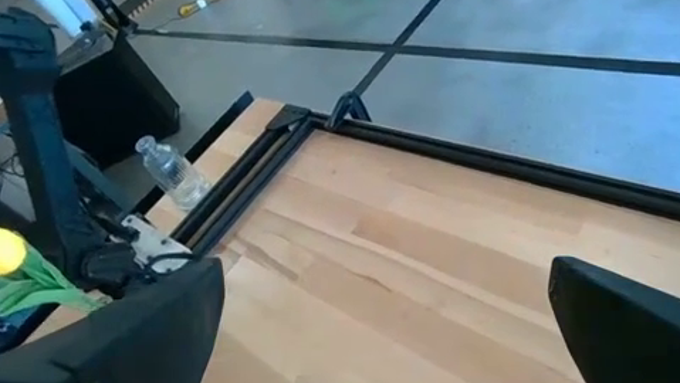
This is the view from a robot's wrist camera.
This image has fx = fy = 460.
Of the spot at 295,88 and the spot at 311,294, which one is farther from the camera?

Depth comparison of the spot at 311,294 and the spot at 295,88: the farther is the spot at 295,88.

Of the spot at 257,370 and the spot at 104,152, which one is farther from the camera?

Depth comparison of the spot at 104,152 and the spot at 257,370: the farther is the spot at 104,152.

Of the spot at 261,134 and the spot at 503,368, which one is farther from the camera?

Depth comparison of the spot at 503,368 and the spot at 261,134: the farther is the spot at 261,134.

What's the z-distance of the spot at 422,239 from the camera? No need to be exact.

Along the camera's viewing axis, the spot at 422,239 is 553 mm out.

